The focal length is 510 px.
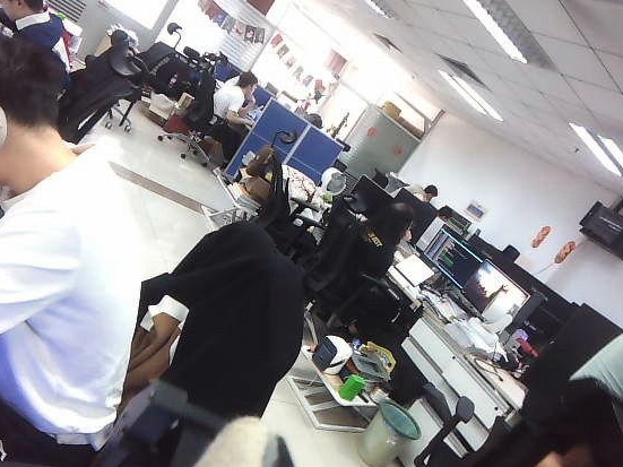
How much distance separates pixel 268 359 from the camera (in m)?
1.07

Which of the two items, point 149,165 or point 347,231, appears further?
point 149,165

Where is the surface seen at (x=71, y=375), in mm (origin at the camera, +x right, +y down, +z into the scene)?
(-467, 278, 1007)

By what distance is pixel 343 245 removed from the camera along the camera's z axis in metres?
3.52

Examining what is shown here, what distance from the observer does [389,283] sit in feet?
12.58

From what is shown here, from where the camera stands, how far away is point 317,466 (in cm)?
255.7

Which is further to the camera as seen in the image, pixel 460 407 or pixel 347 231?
pixel 347 231

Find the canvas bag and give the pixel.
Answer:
(214, 461)

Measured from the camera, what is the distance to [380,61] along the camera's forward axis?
23.980 feet

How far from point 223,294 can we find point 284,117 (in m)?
5.40

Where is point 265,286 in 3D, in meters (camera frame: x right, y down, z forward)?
(-0.100, 0.115, 1.108)

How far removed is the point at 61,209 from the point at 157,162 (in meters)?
5.22

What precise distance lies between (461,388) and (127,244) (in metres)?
2.50

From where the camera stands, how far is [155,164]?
5740 millimetres

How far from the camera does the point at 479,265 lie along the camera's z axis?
3.79 metres

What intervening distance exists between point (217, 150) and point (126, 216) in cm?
601.0

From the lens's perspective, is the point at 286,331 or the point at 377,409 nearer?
the point at 286,331

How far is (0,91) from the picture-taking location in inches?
35.05
